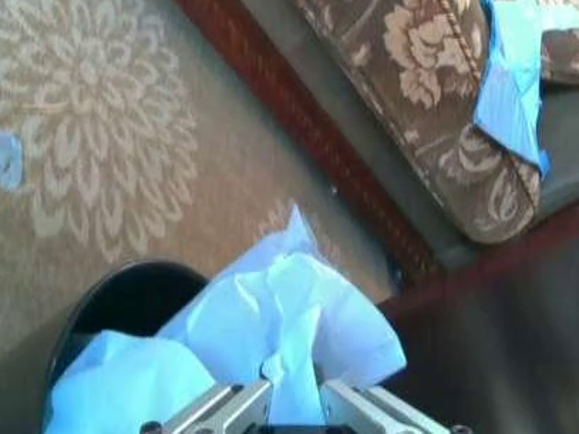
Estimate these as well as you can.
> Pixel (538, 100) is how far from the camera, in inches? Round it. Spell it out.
Forty-six inches
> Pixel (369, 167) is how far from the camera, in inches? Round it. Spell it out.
Forty-two inches
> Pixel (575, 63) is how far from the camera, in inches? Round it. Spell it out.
Forty-six inches
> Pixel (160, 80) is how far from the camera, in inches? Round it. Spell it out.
Thirty-two inches
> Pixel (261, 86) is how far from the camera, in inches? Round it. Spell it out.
Thirty-five inches
